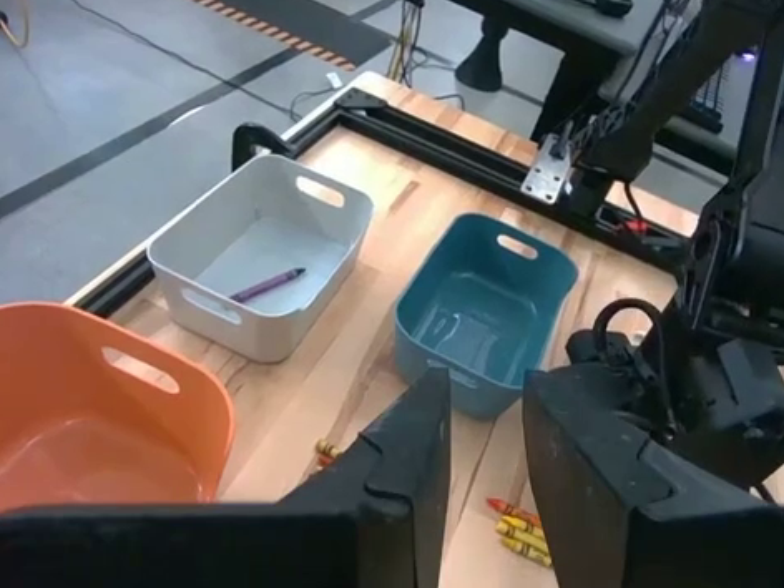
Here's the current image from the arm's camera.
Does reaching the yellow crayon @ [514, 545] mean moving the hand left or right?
right

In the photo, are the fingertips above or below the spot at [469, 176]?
below

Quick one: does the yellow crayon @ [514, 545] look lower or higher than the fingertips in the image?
lower

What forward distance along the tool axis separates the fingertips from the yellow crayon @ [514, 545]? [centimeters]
~24.4 cm

